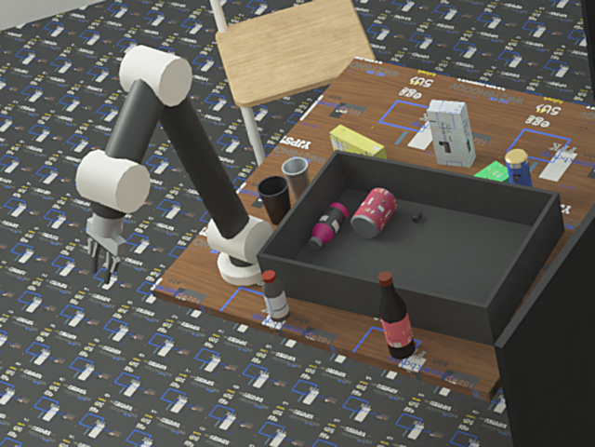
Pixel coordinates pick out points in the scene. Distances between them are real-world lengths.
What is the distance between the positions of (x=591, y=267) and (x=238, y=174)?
2075mm

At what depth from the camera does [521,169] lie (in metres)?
4.588

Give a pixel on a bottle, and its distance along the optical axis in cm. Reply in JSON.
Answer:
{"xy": [395, 319], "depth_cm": 426.9}

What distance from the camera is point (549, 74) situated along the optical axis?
247.96 inches

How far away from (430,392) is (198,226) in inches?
43.56

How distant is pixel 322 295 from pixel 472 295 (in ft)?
1.152

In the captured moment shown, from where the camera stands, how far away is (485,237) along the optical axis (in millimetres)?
4595

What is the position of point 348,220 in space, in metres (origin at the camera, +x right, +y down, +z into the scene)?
(0.124, -0.008, 4.745)

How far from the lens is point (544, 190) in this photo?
4498mm

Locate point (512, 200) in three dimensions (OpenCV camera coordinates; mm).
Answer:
(508, -54, 4564)

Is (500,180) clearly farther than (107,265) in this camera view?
Yes

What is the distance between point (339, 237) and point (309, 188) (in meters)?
0.141

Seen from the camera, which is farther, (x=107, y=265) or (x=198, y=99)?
(x=198, y=99)

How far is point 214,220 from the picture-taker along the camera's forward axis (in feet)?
14.901

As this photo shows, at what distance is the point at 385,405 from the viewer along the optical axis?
533.4cm

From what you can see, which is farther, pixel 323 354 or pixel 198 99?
pixel 198 99

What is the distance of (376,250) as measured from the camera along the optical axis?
463.8 centimetres

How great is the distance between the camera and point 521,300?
173.46 inches
